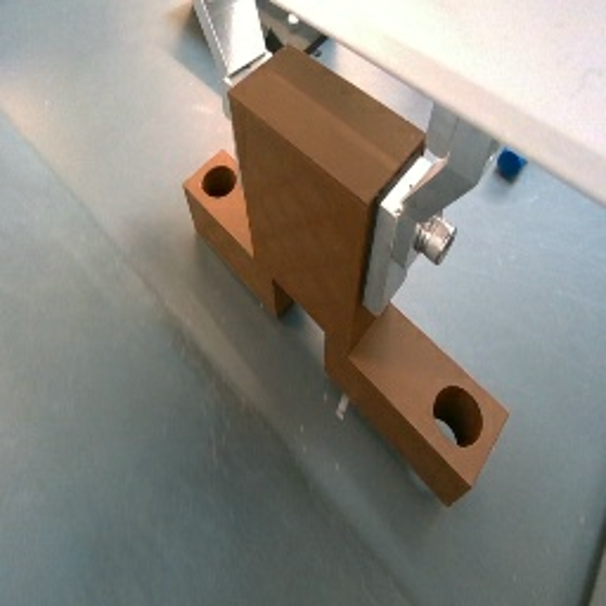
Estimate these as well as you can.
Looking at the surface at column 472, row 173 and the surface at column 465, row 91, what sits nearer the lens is the surface at column 465, row 91.
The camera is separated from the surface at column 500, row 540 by 16.7cm.
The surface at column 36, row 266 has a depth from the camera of 16.9cm.
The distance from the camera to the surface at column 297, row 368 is 19.9cm.
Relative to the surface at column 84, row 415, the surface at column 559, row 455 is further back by 5.2cm.
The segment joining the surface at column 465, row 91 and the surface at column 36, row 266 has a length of 18.3cm.
